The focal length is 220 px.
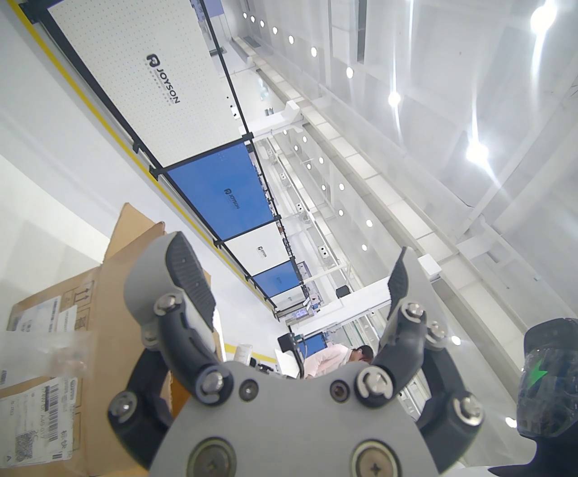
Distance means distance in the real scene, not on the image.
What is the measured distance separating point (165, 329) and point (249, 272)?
434.5 cm

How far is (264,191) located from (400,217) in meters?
3.616

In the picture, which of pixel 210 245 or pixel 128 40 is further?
pixel 210 245

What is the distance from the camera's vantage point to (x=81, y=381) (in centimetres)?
19.1

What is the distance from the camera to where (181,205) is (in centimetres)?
269.5

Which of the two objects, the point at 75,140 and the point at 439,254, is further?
the point at 439,254

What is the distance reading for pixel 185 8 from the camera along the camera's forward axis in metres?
1.455

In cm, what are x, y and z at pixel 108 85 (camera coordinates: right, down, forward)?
(-153.0, -124.4, 162.7)

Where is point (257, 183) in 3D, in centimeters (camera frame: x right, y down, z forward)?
(-49.5, -73.1, 284.9)

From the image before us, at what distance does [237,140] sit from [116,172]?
3.883 ft

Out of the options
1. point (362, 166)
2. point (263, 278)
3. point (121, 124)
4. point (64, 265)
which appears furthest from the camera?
point (362, 166)

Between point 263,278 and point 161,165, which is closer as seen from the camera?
point 161,165

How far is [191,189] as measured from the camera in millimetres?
2591

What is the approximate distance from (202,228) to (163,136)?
4.456 feet

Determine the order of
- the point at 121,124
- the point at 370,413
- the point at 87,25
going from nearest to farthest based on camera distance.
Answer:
the point at 370,413, the point at 87,25, the point at 121,124

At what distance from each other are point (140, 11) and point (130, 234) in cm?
209.0

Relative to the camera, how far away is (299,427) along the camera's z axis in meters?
0.052

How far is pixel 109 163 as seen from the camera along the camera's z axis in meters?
1.630

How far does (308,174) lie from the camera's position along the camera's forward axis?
8040 millimetres

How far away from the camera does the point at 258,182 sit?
285.4 centimetres

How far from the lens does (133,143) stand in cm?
206.5

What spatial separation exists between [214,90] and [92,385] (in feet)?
7.724

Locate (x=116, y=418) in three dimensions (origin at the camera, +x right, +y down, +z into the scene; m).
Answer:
(-0.055, 0.056, 0.061)
